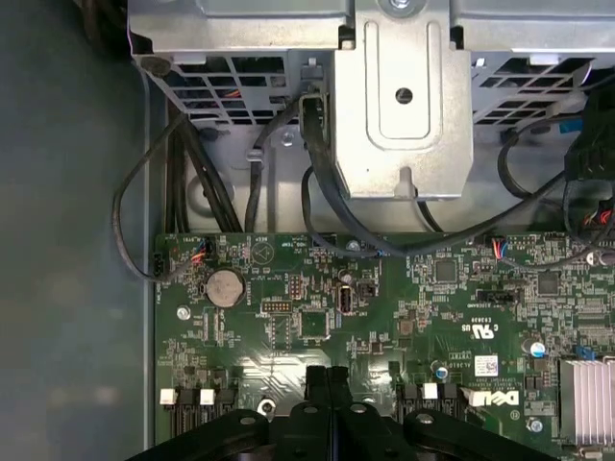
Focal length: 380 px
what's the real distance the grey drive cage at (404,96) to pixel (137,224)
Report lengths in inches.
5.6 inches

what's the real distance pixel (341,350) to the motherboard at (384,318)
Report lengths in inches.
1.2 inches

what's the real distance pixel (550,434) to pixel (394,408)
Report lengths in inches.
3.5 inches

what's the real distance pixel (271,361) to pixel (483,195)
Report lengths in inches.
6.2 inches

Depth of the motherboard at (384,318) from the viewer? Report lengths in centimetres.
21.2 centimetres

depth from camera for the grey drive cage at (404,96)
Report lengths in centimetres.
13.7 centimetres

